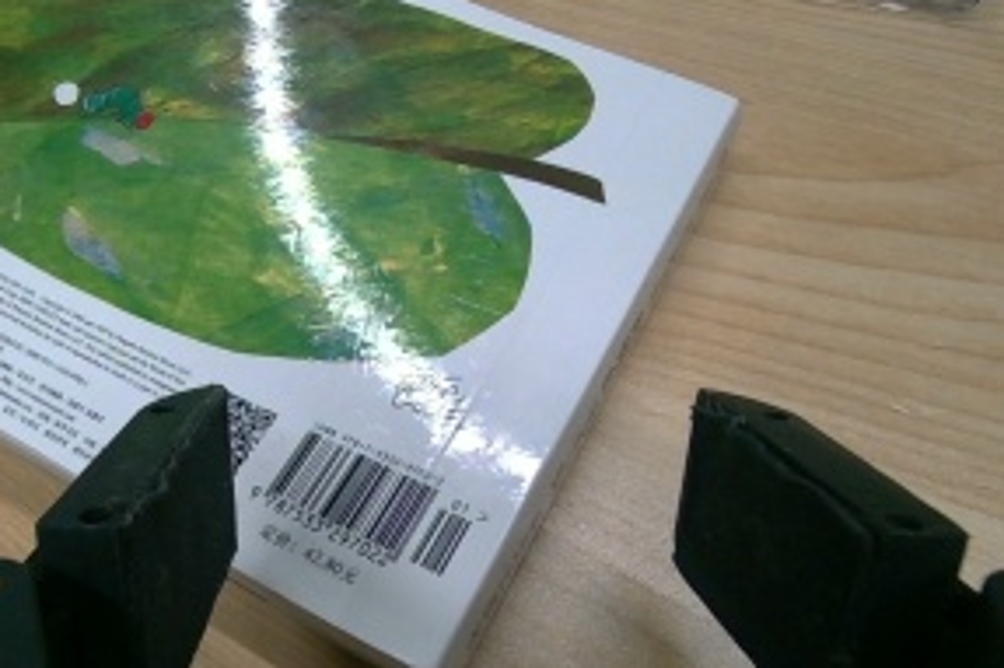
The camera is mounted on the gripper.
### Which one's nearer, the barcode @ (337, 484) or the book?
(A) the book (B) the barcode
(B)

### The book @ (320, 201) and the QR code @ (253, 417): distance?
(A) 0.050 m (B) 0.098 m (C) 0.026 m
(A)

### How far does the camera sit from the QR code?
(A) 0.117 m (B) 0.080 m
(A)

### How long is the barcode @ (337, 484), as best you can tell?
(A) 0.021 m (B) 0.044 m
(A)

### How broad is the barcode @ (337, 484)?
(A) 0.058 m (B) 0.027 m (C) 0.012 m
(C)

